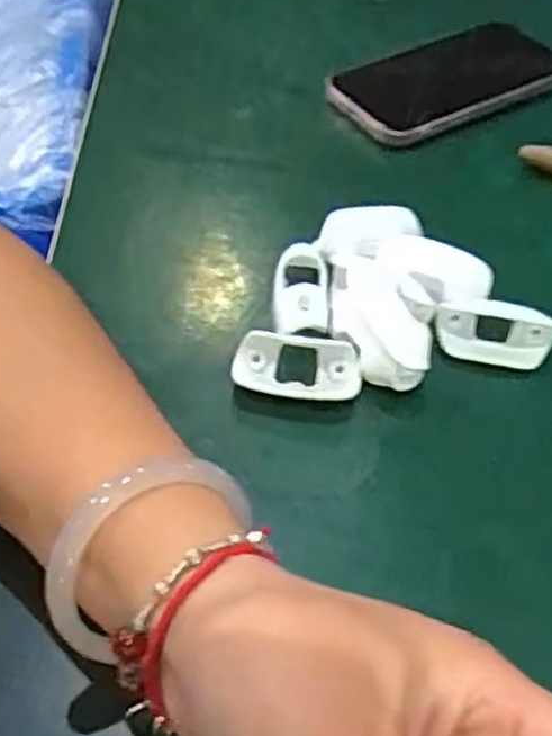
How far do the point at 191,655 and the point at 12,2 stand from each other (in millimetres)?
563

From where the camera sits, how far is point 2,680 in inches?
10.46

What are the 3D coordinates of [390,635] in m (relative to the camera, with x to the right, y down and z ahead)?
(0.027, 0.063, 0.192)

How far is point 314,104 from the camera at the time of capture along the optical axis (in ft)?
1.658

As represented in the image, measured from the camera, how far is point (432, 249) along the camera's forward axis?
383 mm

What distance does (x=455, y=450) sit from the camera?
34.4cm

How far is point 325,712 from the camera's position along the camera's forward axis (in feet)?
0.579

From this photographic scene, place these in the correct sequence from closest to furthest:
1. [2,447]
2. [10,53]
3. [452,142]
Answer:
[2,447] → [452,142] → [10,53]

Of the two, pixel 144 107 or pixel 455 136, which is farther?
pixel 144 107

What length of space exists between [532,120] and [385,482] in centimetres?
28.6

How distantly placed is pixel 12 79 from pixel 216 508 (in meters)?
0.379

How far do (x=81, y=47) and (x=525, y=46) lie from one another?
11.60 inches

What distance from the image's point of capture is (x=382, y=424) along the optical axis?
0.346 meters

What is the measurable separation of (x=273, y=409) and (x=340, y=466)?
0.121 ft

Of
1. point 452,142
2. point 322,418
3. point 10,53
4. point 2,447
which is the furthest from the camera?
point 10,53

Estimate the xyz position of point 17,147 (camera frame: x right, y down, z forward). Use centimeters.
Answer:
(-15.1, -12.8, 48.4)

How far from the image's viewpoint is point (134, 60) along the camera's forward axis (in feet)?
1.857

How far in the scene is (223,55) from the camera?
1.827 feet

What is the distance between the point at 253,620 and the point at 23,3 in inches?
21.75

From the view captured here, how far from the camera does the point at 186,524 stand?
0.237m

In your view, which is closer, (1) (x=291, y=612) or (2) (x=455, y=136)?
(1) (x=291, y=612)

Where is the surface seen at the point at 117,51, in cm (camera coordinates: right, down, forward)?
(-10.8, -21.6, 57.1)

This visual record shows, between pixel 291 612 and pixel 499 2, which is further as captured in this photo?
pixel 499 2
